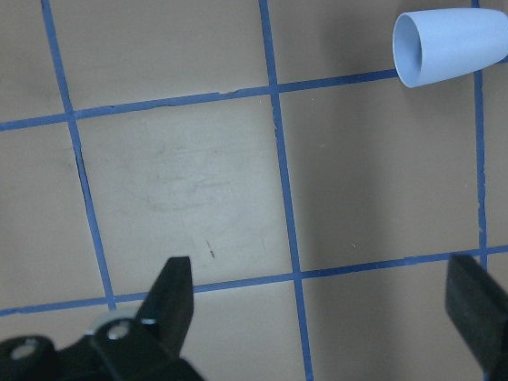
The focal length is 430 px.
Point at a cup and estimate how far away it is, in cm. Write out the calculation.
Position in the image: (439, 45)
Endpoints: (448, 9), (457, 75)
Apparent size = √((457 - 448)² + (75 - 9)²) = 67 px
Actual size ≈ 6.7 cm
Depth = focal length × actual size / apparent size = 430 × 6.7 / 67 = 43.0 cm
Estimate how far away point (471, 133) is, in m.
0.509
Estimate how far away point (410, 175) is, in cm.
51.8
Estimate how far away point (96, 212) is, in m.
0.514
